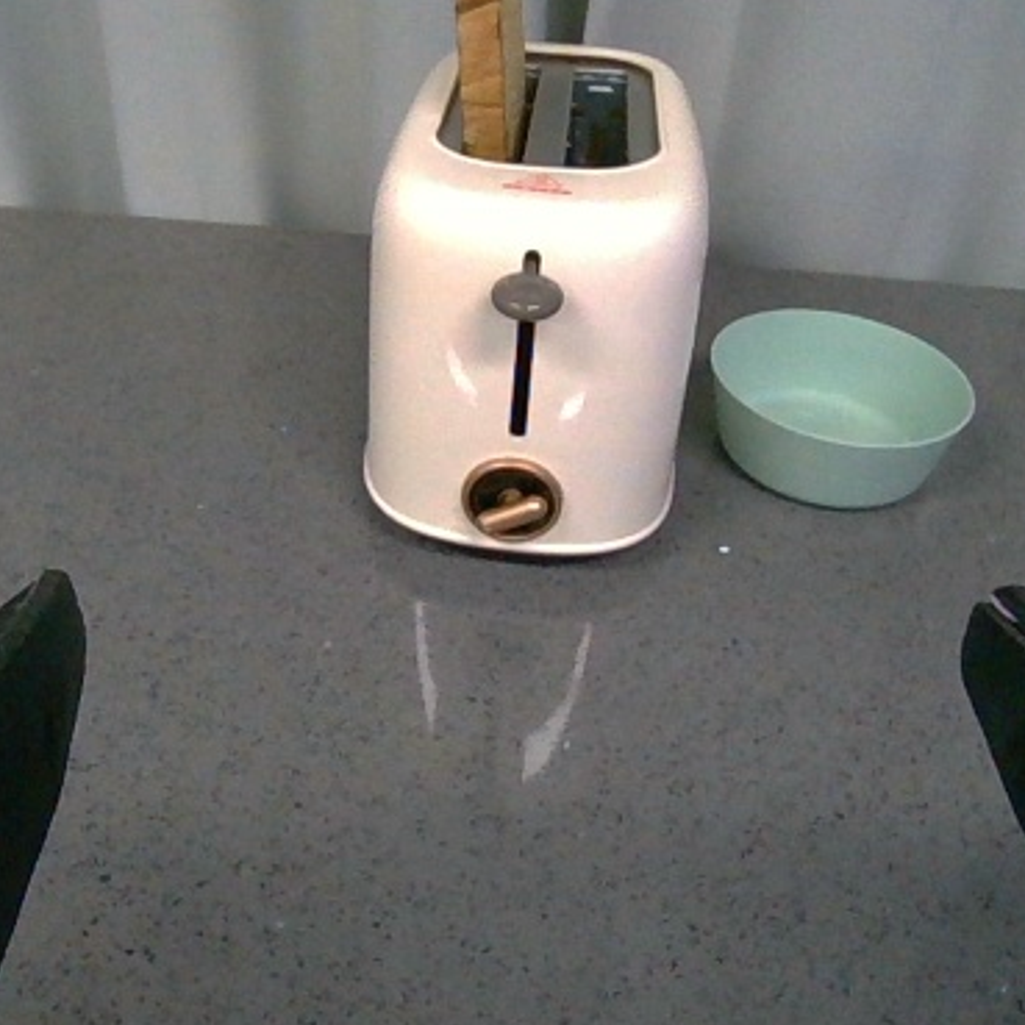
- Test: the mint green round bowl width greater than 250 millimetres?
- No.
- what is distance of the cream two-slot toaster to the camera
[millimetres]
- 394 millimetres.
- What's the 3D distance the mint green round bowl at (843, 404) to the cream two-slot toaster at (526, 356) (millimetres)?
- 248 millimetres.
